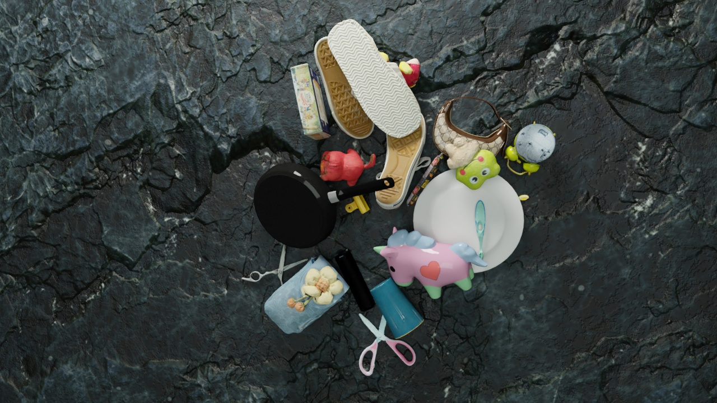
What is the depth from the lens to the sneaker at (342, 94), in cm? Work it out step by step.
Edges: (315, 44), (365, 138)
Actual span parallel to the image plane ≈ 23.8 cm
Span in pixels = √((365 - 315)² + (138 - 44)²) = 106 px
Focal length ≈ 510 px
Distance = focal length · actual span / span in pixels = 510 · 23.8 / 106 = 114.5 cm
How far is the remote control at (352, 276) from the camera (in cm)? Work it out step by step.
Edges: (339, 250), (369, 310)
Actual span parallel to the image plane ≈ 15.6 cm
Span in pixels = √((369 - 339)² + (310 - 250)²) = 67 px
Distance = focal length · actual span / span in pixels = 510 · 15.6 / 67 = 118.7 cm
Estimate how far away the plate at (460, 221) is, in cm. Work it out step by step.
Edges: (428, 182), (517, 245)
Actual span parallel to the image plane ≈ 24.3 cm
Span in pixels = √((517 - 428)² + (245 - 182)²) = 109 px
Distance = focal length · actual span / span in pixels = 510 · 24.3 / 109 = 113.7 cm
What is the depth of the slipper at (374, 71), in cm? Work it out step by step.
Edges: (339, 22), (407, 136)
Actual span parallel to the image plane ≈ 28.0 cm
Span in pixels = √((407 - 339)² + (136 - 22)²) = 133 px
Distance = focal length · actual span / span in pixels = 510 · 28.0 / 133 = 107.4 cm
